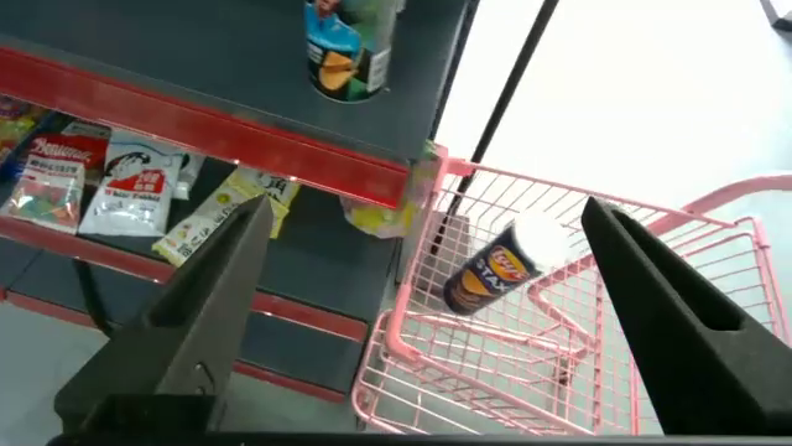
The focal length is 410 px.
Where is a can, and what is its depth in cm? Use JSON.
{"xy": [350, 25], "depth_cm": 27.7}
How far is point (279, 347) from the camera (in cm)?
101.5
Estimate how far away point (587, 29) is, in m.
2.191
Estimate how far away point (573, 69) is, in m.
2.024
